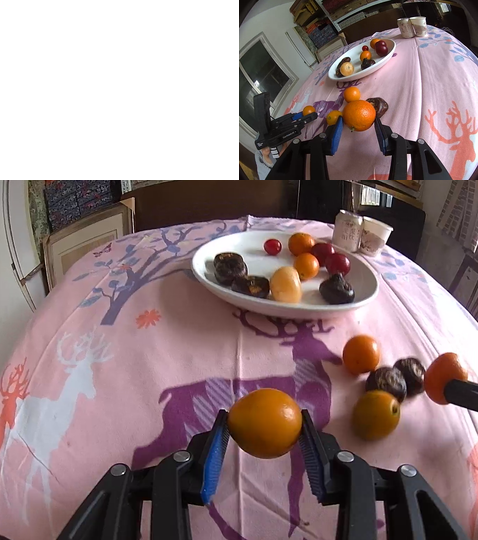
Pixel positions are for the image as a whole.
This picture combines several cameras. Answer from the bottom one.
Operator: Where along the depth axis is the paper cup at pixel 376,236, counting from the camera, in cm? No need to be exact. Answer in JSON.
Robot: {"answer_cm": 36}
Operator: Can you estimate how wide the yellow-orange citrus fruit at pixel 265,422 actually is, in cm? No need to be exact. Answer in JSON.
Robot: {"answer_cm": 4}
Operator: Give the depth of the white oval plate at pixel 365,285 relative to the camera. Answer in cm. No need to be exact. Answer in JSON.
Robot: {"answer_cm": 26}
